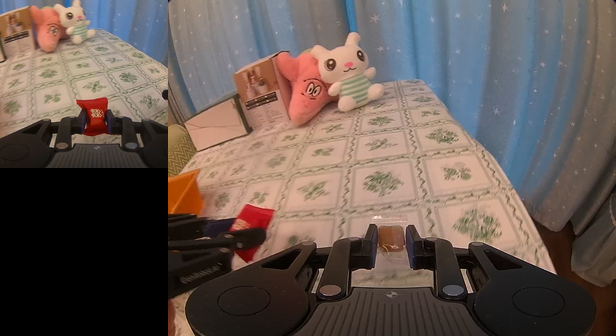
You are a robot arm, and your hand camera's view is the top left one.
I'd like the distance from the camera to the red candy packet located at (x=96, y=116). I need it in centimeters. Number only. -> 13.8
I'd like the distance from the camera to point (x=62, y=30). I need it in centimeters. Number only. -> 45.1
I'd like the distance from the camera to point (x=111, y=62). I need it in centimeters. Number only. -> 34.7
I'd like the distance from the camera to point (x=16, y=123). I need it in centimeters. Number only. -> 20.4
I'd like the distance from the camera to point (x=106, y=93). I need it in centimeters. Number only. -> 25.9
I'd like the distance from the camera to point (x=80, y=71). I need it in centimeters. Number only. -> 31.9
